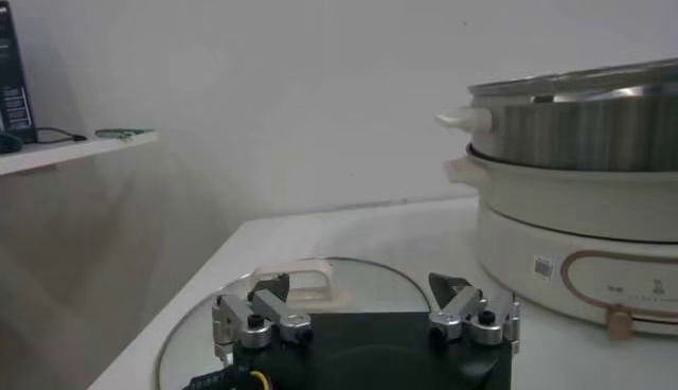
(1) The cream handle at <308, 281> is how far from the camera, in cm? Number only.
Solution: 38.7
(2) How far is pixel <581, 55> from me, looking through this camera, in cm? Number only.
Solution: 62.0
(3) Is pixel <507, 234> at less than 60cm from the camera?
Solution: Yes.
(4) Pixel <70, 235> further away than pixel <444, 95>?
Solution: Yes.
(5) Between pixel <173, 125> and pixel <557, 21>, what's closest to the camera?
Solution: pixel <557, 21>
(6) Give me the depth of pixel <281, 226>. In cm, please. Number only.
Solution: 69.0
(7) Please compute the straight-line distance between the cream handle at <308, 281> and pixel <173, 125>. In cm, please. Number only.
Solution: 52.2
